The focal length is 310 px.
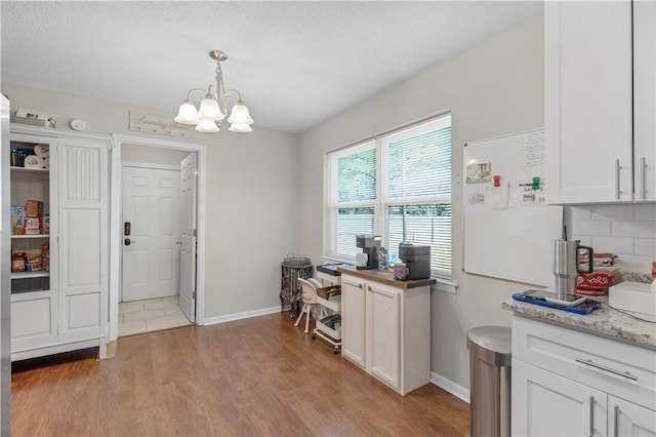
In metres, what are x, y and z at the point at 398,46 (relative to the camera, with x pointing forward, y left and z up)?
(2.25, -0.51, 1.25)

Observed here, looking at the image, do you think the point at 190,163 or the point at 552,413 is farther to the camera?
the point at 190,163

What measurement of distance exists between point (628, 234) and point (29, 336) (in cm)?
432

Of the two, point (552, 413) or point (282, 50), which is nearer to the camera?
point (552, 413)

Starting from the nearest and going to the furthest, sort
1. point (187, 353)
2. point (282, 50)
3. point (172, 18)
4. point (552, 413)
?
point (552, 413), point (172, 18), point (282, 50), point (187, 353)

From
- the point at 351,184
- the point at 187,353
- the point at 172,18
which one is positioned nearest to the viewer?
the point at 172,18

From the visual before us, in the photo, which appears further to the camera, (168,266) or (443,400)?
(168,266)

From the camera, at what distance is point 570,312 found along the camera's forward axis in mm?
1281

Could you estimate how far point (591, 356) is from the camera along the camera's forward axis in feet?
3.93

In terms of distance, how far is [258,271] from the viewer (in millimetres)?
4293

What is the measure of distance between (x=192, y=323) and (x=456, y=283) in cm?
322

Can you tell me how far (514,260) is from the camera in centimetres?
202

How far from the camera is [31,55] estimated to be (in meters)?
2.42

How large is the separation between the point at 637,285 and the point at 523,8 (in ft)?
5.36

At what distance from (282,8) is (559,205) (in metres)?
1.95

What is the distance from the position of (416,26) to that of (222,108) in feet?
4.91

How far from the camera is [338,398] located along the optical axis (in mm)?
2289

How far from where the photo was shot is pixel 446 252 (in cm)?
255

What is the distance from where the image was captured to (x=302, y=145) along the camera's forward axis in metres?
4.53

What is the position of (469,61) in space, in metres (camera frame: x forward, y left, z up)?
(2.27, -1.04, 1.15)

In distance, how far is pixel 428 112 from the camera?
8.43ft

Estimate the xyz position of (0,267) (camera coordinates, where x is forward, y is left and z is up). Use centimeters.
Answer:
(111, 117, -17)

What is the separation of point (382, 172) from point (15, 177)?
11.5 ft
